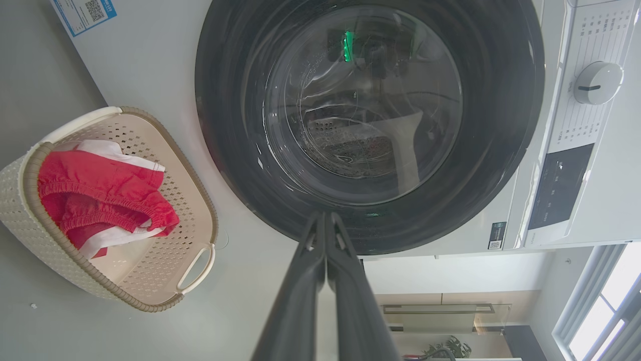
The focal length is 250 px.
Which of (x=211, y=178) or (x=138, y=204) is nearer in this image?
(x=138, y=204)

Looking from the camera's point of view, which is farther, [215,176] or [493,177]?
[215,176]

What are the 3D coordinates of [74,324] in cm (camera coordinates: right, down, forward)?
(-37.4, 22.0, 35.0)

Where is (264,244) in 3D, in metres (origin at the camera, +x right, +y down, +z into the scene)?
(-0.121, 0.143, 0.526)

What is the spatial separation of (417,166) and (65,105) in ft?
1.913

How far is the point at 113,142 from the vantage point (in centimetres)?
36.7

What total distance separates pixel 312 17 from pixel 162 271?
45.9 cm

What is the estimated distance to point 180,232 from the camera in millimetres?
467

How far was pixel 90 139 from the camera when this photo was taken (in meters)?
0.338

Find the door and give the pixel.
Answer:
(370, 126)

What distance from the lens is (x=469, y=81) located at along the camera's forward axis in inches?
12.06

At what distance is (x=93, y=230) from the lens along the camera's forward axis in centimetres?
29.0

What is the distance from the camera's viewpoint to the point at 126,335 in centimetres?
42.6

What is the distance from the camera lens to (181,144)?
421 millimetres

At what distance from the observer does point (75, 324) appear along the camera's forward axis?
35.1cm

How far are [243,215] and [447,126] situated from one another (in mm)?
397

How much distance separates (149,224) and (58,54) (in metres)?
0.328
